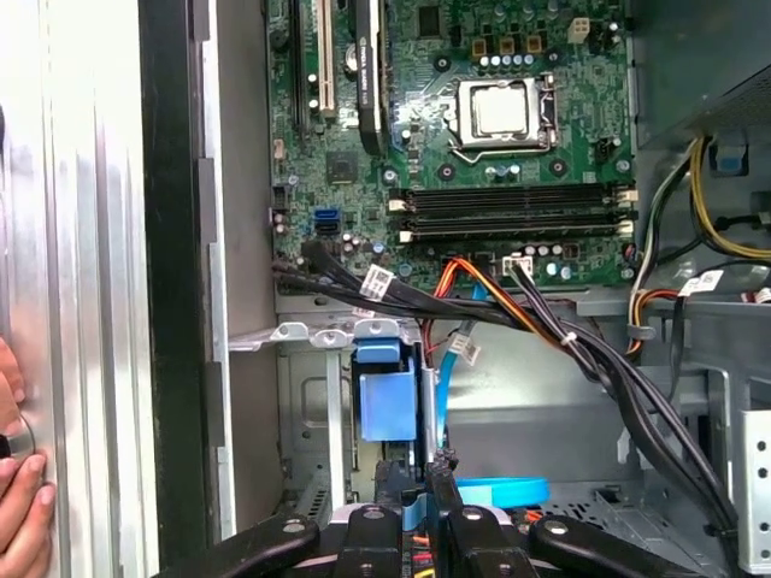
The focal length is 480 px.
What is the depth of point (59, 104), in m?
0.35
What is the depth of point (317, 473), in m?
0.34
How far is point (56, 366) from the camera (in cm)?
35.7
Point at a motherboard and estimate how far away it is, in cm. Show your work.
Pixel: (442, 129)
Edge pixels: (272, 145), (631, 145)
Size in pixels = 631 - 272 = 359 px
True size ~ 24.5 cm
Distance = focal length * true size / size in pixels = 480 * 24.5 / 359 = 32.8 cm
